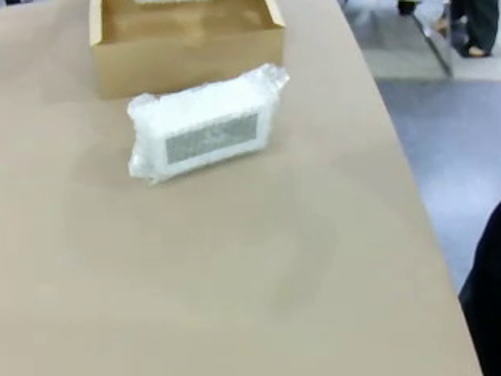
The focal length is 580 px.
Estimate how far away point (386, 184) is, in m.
0.651
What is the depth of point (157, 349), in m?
0.541
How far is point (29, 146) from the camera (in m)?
0.693
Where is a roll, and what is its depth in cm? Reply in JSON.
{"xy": [200, 124], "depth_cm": 60.4}
